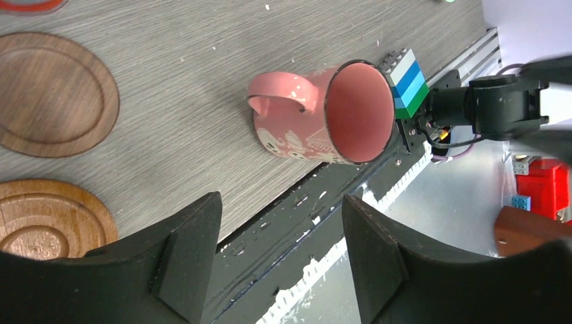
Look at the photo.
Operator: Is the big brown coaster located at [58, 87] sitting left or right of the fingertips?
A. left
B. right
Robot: A. left
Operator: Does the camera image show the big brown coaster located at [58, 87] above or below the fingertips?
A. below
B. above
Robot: B. above
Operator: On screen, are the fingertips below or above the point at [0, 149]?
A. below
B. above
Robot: A. below
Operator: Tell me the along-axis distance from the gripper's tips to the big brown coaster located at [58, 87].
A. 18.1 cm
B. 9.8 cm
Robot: B. 9.8 cm
